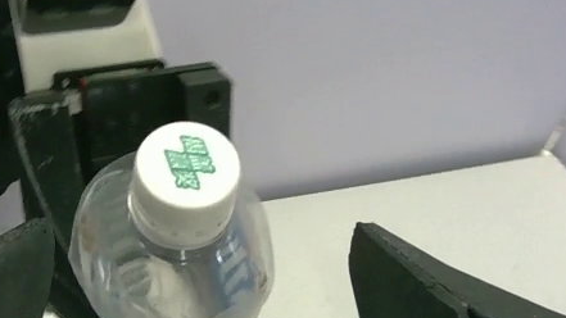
**Question:** If I wanted my jaws lined up with the bottle at pixel [172, 241], how far would I slide sideways?
**Answer:** 0.3 in to the left.

**Question:** How much farther forward along the gripper's pointing direction is the white cap at pixel [186, 173] than the fingertips?
**Answer:** ~0.6 in.

